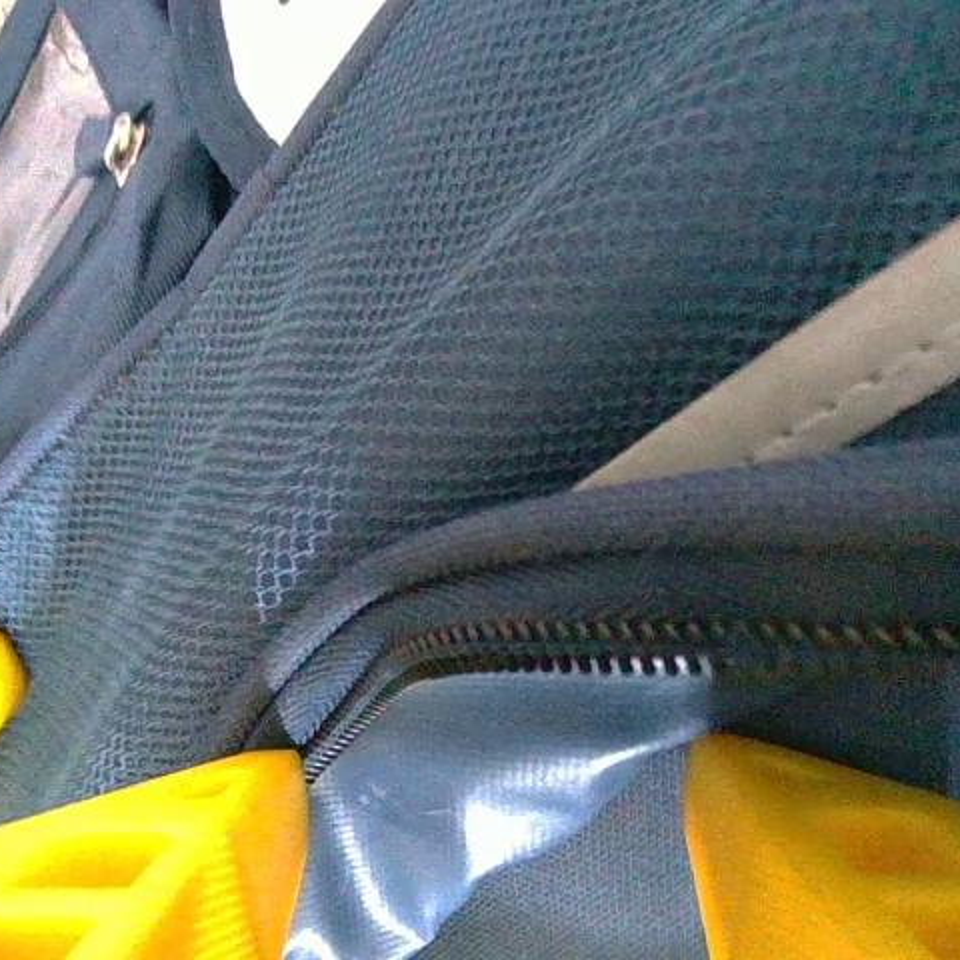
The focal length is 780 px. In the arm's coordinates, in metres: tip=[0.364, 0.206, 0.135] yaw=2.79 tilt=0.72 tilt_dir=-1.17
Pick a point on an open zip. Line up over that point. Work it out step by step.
Open zip: pixel (643, 645)
Spot straight below the gripper: (494, 776)
Offset right in the picture ≈ 0.024 m
Offset up in the picture ≈ 0.019 m
Picture right, in the arm's axes = (cos(yaw), sin(yaw)) = (cos(2.79), sin(2.79)) = (-0.939, 0.344)
Picture up, in the arm's axes = (-sin(yaw), cos(yaw)) = (-0.344, -0.939)
Move = offset right · picture right + offset up · picture up = 0.024 · (-0.939, 0.344) + 0.019 · (-0.344, -0.939) = (-0.029, -0.010) m
Goal = tip + move = (0.364, 0.206) + (-0.029, -0.010) = (0.335, 0.196) m
Distance to move = √((-0.029)² + (-0.010)²) = 0.031 m
Lined up already (within 0.02 m)? 0.031 ≥ 0.02, so no
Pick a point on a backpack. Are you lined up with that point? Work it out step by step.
Backpack: pixel (643, 261)
Spot straight below the gripper: (494, 776)
Offset right in the picture ≈ 0.023 m
Offset up in the picture ≈ 0.056 m
Picture right, in the arm's axes = (cos(yaw), sin(yaw)) = (cos(2.79), sin(2.79)) = (-0.939, 0.344)
Picture up, in the arm's axes = (-sin(yaw), cos(yaw)) = (-0.344, -0.939)
Move = offset right · picture right + offset up · picture up = 0.023 · (-0.939, 0.344) + 0.056 · (-0.344, -0.939) = (-0.041, -0.045) m
Goal = tip + move = (0.364, 0.206) + (-0.041, -0.045) = (0.323, 0.161) m
Distance to move = √((-0.041)² + (-0.045)²) = 0.061 m
Lined up (within 0.02 m)? 0.061 ≥ 0.02, so no
